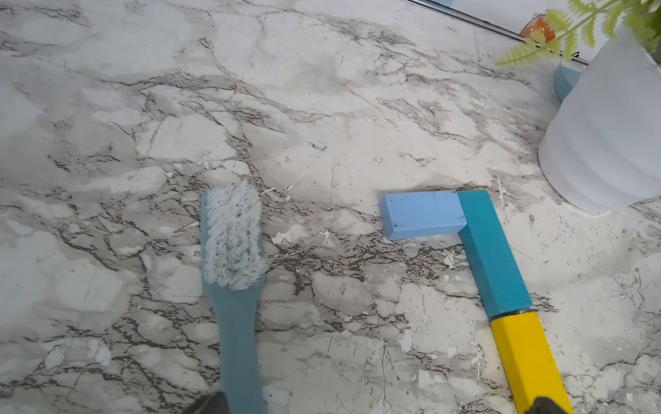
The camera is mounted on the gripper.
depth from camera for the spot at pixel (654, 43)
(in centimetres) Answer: Around 18.1 centimetres.
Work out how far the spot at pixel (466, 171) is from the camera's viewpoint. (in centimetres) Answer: About 26.9 centimetres.
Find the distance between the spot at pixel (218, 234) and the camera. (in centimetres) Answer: Approximately 19.6 centimetres.
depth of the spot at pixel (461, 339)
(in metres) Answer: Roughly 0.199 metres.
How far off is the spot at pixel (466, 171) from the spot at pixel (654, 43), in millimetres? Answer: ~139 millimetres
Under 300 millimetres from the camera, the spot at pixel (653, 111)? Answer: yes
